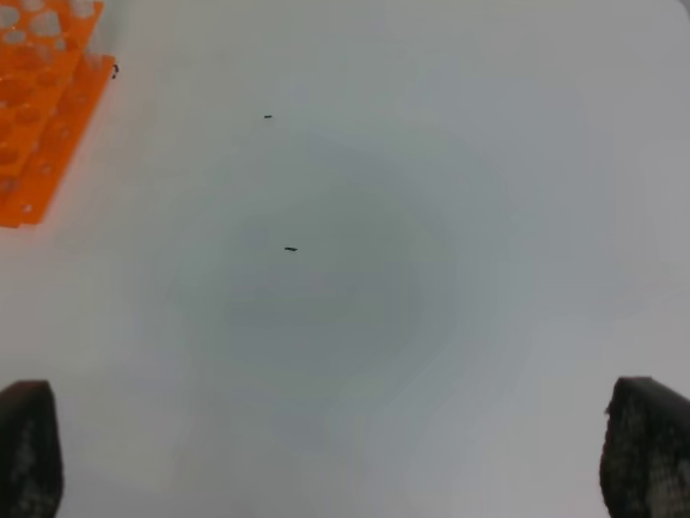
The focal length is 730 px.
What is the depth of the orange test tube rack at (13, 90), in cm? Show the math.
Actual size ~ 15.0 cm
Edges: (19, 1), (19, 225)
Size in the image = 225 - 1 = 224 px
Distance = focal length * actual size / size in the image = 730 * 15.0 / 224 = 48.9 cm
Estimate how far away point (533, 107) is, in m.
0.550
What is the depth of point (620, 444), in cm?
11.7
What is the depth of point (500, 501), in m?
0.364
